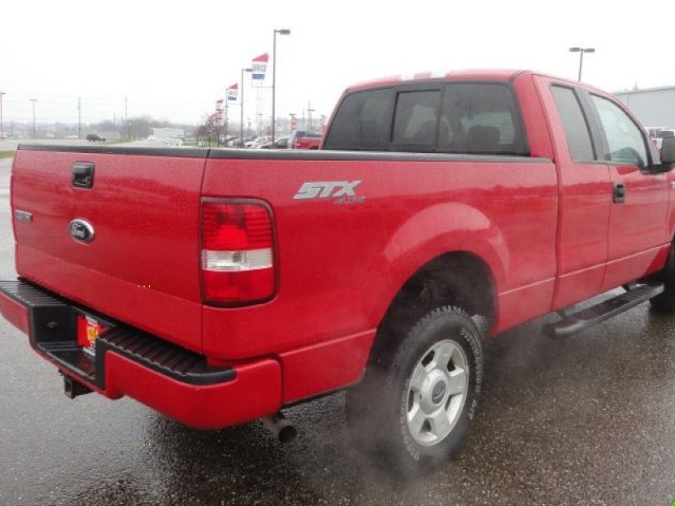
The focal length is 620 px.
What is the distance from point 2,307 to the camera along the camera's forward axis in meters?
3.22

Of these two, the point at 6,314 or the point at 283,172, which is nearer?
the point at 283,172

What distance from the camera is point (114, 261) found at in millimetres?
2525

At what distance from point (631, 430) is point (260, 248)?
2440mm

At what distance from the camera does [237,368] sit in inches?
85.5

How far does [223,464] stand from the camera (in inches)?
118

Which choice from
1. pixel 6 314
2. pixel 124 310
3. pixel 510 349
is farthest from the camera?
pixel 510 349

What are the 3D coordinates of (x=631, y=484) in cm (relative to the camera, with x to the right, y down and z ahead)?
(135, 106, 284)

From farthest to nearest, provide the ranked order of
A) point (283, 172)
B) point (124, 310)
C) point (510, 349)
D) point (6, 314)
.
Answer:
point (510, 349), point (6, 314), point (124, 310), point (283, 172)

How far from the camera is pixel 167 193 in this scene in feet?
7.29

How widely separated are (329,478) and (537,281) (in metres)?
1.58

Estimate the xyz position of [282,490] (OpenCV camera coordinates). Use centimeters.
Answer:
(-24, 106, 278)

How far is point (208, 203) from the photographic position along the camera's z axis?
2.09 m

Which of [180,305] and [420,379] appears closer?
[180,305]

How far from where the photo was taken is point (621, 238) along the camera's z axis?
4.25 m

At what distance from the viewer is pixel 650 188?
4562 millimetres

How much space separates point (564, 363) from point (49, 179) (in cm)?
349

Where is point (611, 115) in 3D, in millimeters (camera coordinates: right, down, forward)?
(1996, -1002, 4422)

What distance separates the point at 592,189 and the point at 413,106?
1.29 meters

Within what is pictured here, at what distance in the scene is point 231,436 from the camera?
324 cm

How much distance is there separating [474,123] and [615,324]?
2544 mm

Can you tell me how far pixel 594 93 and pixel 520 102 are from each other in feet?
3.32

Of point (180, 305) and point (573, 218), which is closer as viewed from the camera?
point (180, 305)
